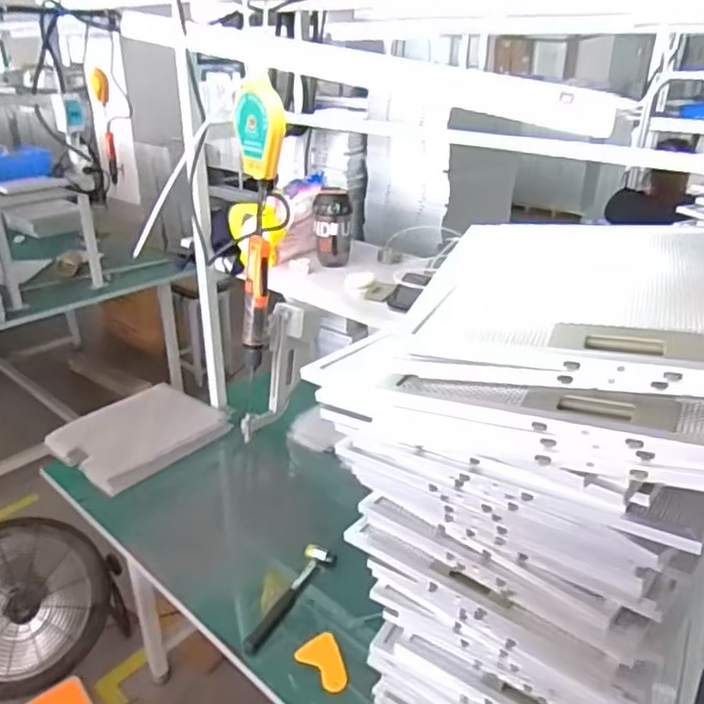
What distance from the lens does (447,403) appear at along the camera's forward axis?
40.9cm

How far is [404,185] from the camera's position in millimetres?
1540

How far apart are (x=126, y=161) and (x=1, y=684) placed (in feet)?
6.00

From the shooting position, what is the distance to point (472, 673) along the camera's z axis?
64.6 centimetres

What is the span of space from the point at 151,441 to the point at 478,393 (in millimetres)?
1226

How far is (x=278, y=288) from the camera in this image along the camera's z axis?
1.20 metres

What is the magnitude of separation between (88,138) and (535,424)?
7.085 feet

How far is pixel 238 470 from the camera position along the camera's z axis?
191.7 centimetres

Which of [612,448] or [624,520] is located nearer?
[612,448]

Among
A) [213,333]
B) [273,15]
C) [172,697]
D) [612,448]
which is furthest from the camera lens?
[172,697]

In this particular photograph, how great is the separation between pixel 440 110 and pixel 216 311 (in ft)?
2.27

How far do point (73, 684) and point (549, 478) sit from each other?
117.8 centimetres

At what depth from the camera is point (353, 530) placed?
2.167ft

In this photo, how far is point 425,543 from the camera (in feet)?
2.00

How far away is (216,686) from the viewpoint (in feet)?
5.99

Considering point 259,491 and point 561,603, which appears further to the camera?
point 259,491

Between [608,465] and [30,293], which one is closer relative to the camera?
[608,465]

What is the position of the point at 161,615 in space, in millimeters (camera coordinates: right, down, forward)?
(-516, 716, 1697)

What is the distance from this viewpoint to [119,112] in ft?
7.58

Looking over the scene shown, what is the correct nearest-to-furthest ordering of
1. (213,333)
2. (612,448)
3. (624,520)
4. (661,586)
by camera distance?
(612,448), (624,520), (661,586), (213,333)

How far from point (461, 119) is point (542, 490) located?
110.7 centimetres

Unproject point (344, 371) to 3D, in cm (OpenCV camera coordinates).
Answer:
(-0.7, 1.8, 57.4)

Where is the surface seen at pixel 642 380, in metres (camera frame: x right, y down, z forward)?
(0.169, 0.016, 0.364)
